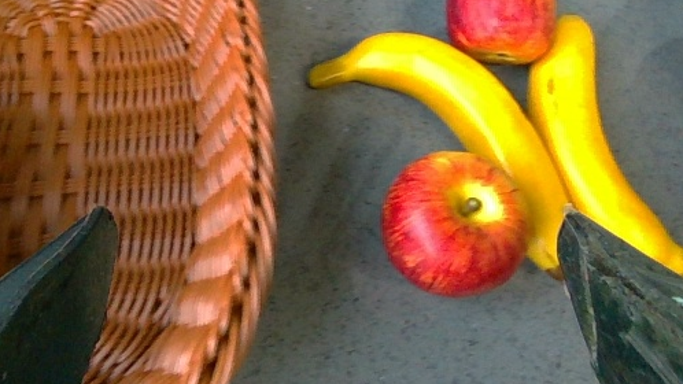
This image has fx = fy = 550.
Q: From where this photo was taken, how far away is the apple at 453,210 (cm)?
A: 25.6 cm.
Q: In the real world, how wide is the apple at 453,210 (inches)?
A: 2.7 in.
